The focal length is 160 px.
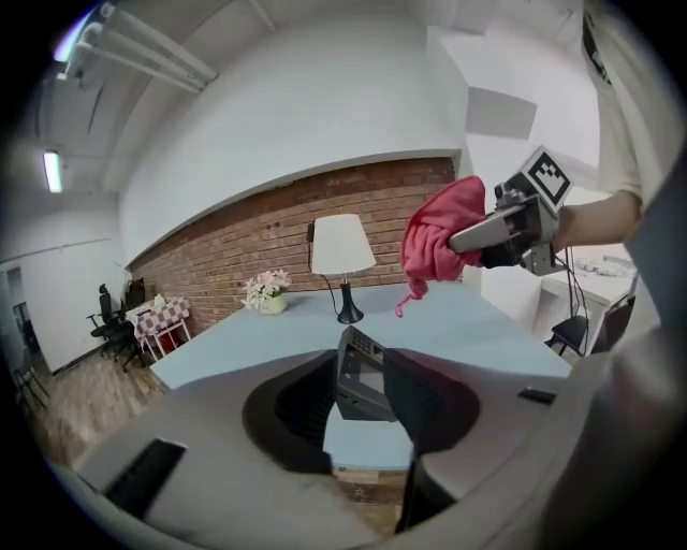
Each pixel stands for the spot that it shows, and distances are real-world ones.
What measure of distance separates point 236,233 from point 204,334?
2.365 feet

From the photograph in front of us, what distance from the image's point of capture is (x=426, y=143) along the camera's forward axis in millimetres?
587

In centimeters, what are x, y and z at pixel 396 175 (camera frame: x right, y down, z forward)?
(24.1, -50.4, 76.2)

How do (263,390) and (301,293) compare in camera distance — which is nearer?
(263,390)

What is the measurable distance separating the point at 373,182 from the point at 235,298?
1.249 meters

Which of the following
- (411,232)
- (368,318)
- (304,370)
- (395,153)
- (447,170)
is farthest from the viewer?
(447,170)

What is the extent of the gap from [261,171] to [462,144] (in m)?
1.014

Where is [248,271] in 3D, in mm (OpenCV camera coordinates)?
(-711, 0, 1016)

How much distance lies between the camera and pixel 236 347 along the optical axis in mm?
443

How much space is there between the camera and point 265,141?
0.683 m

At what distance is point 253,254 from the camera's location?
3.227ft

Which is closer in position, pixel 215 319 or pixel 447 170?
pixel 447 170

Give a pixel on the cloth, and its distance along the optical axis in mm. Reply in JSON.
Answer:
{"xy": [436, 236], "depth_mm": 187}

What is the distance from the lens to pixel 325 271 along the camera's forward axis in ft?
1.494

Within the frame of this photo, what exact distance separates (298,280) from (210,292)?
90.1 centimetres

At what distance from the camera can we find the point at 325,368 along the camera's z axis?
82 millimetres

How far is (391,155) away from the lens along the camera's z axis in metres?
0.653

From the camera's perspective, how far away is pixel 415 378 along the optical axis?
6.6cm
